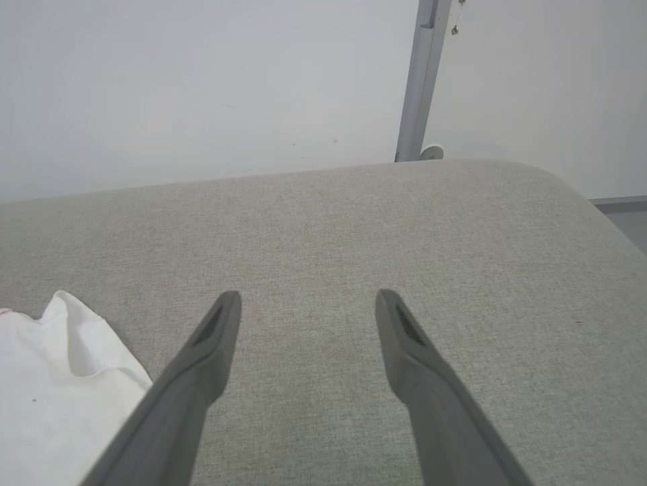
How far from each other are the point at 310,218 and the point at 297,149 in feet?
0.821

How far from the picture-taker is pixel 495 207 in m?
0.326

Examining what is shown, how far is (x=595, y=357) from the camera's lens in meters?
0.217

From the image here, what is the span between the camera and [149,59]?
1.330ft

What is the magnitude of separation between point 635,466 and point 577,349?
0.218ft

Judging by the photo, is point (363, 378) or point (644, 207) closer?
point (363, 378)

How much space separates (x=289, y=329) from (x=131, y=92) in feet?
1.321

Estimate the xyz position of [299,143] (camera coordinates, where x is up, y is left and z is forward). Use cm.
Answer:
(15.4, 3.7, 51.7)

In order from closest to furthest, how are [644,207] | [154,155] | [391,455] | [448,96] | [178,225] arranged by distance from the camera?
[391,455] < [178,225] < [154,155] < [448,96] < [644,207]

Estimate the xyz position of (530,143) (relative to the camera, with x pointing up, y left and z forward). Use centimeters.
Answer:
(19.1, -39.7, 66.3)

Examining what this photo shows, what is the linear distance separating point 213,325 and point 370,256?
0.640ft

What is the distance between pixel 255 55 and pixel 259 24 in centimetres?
3.5

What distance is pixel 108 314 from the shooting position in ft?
0.747

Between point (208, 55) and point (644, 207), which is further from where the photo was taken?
point (644, 207)

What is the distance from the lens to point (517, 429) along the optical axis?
18.5 centimetres

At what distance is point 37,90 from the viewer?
401mm

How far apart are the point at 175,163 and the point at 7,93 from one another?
225mm

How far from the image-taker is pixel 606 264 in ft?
0.918

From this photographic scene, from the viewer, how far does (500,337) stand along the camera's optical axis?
225 millimetres

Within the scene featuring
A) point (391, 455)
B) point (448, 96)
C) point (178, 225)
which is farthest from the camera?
point (448, 96)

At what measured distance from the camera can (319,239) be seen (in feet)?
0.933

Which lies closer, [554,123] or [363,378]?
[363,378]

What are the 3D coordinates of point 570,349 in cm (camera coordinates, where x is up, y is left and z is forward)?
(-6.8, -15.8, 22.1)
